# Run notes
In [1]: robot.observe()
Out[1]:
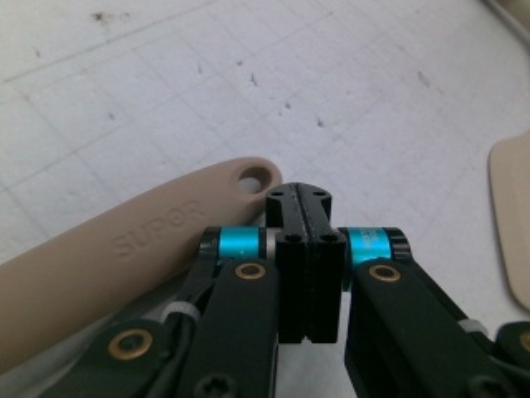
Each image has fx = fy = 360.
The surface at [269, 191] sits 92 millimetres from the camera.
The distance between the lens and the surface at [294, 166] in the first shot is 128 millimetres.
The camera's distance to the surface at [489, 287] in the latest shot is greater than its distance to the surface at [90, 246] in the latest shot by 52 millimetres.
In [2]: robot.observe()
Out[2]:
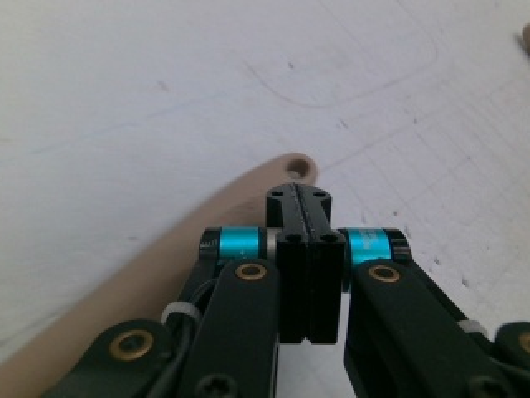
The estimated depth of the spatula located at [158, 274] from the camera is 108 millimetres.
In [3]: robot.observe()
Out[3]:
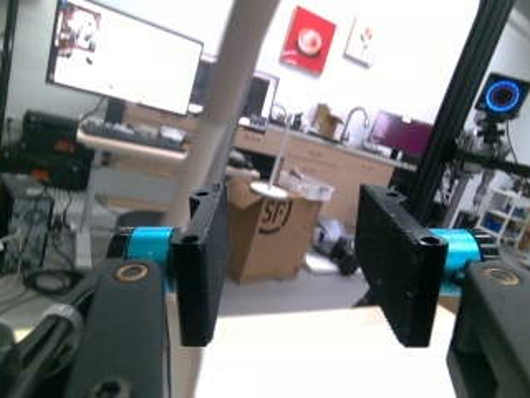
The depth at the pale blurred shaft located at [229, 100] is 181 millimetres.
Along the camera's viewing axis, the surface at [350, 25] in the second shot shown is 207 millimetres out.
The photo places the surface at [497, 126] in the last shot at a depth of 1214 millimetres.
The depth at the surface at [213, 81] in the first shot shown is 133 millimetres.
